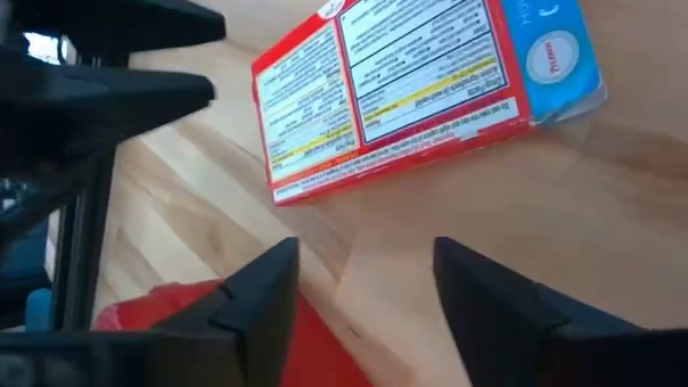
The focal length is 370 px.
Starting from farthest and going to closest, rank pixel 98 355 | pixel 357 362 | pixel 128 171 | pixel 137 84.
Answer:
1. pixel 128 171
2. pixel 357 362
3. pixel 137 84
4. pixel 98 355

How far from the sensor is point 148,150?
0.322 m

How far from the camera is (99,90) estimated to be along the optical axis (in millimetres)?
124

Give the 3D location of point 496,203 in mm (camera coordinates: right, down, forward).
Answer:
(55, 4, 133)

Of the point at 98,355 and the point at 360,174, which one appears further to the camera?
the point at 360,174

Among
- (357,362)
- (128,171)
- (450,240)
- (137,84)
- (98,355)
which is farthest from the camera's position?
(128,171)

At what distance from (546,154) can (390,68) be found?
0.066 m

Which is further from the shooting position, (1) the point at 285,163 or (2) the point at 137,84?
(1) the point at 285,163

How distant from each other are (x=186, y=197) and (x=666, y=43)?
0.915 ft

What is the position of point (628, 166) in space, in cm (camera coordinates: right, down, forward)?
(8.3, -0.8, 10.8)

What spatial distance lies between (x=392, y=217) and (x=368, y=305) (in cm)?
4.3

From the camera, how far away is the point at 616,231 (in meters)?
0.110

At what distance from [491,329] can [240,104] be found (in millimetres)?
206

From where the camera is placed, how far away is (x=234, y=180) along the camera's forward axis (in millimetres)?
241

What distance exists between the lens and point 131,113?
0.430 ft

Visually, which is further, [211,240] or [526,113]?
[211,240]

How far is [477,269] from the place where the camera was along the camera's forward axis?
0.083 meters

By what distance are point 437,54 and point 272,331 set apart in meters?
0.112

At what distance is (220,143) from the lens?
25.0 cm

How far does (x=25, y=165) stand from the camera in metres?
0.120

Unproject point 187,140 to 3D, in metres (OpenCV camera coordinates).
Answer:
(-0.119, -0.040, 0.278)

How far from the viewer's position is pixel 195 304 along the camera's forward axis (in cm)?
6.6

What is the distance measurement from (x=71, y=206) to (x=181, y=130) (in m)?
0.169
